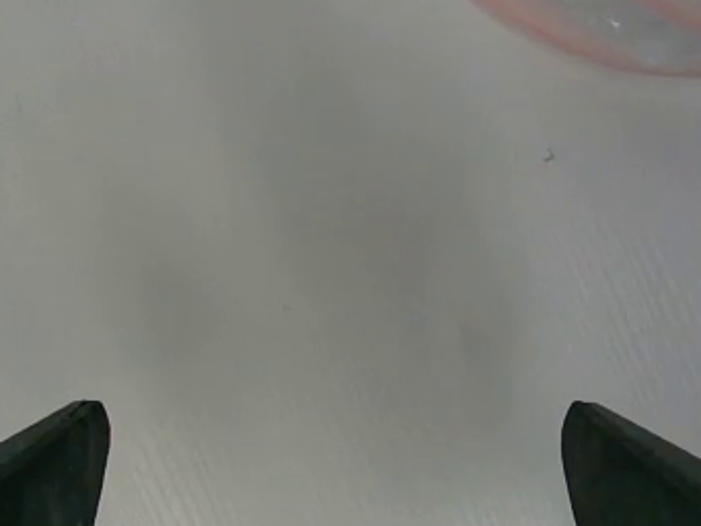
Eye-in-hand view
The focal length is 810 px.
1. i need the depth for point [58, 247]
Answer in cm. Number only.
32.4
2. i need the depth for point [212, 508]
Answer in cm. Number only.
31.9
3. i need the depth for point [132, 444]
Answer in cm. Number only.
32.0
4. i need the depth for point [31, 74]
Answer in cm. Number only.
32.7
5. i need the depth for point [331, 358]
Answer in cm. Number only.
31.9
